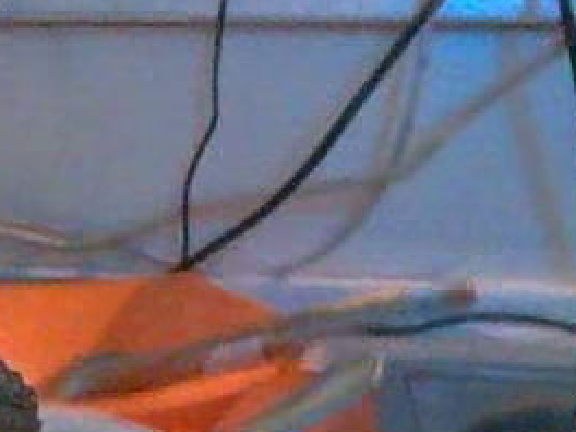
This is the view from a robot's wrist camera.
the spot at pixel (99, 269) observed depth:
58.5cm
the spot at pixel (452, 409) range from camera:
47.4cm
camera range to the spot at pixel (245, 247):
59.6cm
